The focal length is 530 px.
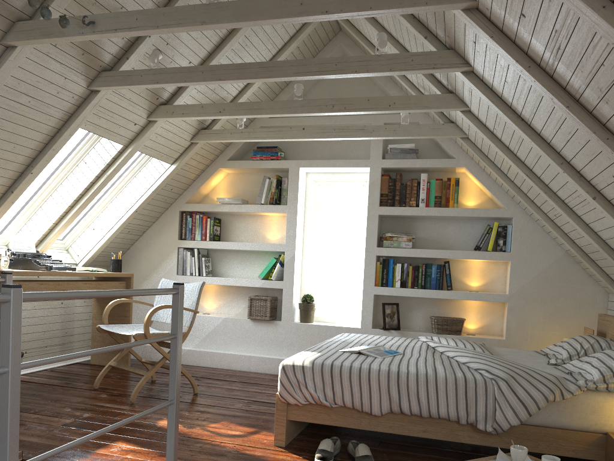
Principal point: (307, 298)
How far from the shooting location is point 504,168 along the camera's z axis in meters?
3.49

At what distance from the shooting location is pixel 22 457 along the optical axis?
92.9 inches

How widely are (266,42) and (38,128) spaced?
171cm

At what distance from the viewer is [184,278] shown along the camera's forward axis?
15.8 feet

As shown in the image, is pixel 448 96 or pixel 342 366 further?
pixel 448 96

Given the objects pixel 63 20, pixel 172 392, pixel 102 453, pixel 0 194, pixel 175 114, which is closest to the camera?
pixel 172 392

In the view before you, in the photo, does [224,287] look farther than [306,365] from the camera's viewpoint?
Yes

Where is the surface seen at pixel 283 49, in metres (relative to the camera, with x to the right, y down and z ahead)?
(-0.18, -1.89, 3.99)

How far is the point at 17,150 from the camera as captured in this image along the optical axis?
3.05 meters

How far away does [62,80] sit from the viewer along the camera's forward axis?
2856 millimetres

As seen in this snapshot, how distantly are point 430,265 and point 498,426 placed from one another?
2.16 m

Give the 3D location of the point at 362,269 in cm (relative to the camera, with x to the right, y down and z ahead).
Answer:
(48, -26, 457)

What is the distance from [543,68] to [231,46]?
2.30 metres

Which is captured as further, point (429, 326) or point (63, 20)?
point (429, 326)

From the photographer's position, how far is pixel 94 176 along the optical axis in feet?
12.3

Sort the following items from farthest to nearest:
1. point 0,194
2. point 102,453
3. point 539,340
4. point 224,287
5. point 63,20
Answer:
point 224,287
point 539,340
point 0,194
point 102,453
point 63,20

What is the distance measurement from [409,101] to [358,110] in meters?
0.31

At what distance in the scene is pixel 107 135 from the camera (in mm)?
3464

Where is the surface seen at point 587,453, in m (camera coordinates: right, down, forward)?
(1.23, 0.67, 2.30)

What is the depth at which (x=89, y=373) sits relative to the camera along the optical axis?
4.19 m

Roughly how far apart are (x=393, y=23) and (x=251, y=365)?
285cm

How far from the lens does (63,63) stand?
2773 millimetres

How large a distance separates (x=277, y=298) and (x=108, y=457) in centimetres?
258
